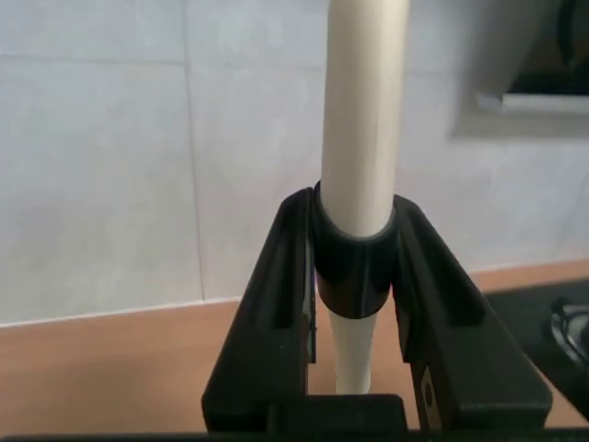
### Estimate the camera's range to the spot at (x=43, y=337). Round it. Write numbers in words.
Twenty-four inches.

### How far apart are the spot at (x=27, y=387) and the spot at (x=37, y=414) in real space, point to point? Round it. Write numbers in words.
Two inches.

### What's the distance from my viewpoint to the spot at (x=91, y=370)? Round it. Write numbers in words.
Twenty-three inches.

### Please give distance of the spot at (x=80, y=317) from the spot at (x=11, y=232). Round it. Write numbers in words.
Seven inches.

